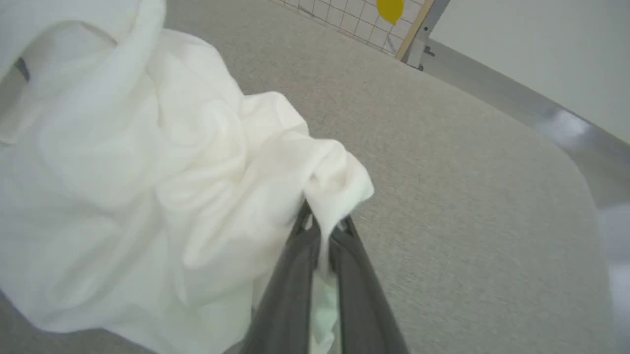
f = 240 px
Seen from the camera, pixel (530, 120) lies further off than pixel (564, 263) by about 67.6 centimeters.
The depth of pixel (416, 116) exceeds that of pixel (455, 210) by 3.8 centimeters.
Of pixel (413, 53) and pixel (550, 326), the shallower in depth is pixel (550, 326).
